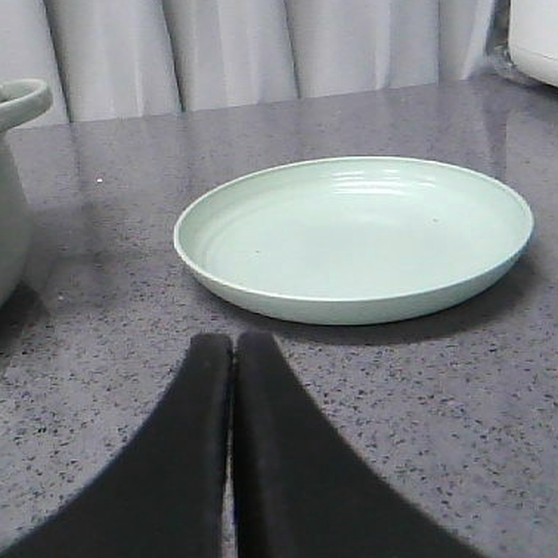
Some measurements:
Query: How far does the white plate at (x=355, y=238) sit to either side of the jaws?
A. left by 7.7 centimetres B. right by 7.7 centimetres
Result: B. right by 7.7 centimetres
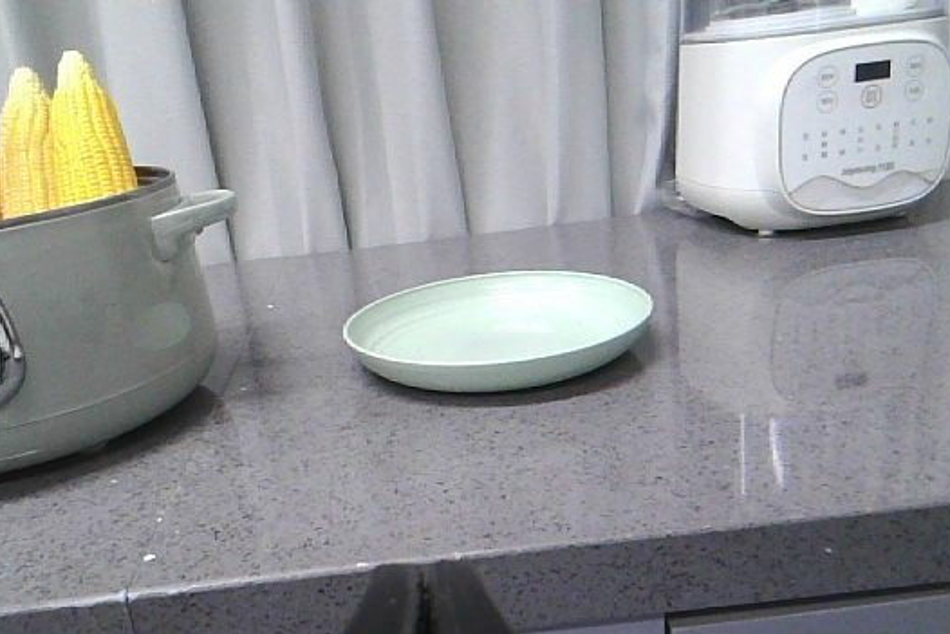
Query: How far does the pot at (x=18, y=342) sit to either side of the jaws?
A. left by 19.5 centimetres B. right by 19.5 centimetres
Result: A. left by 19.5 centimetres
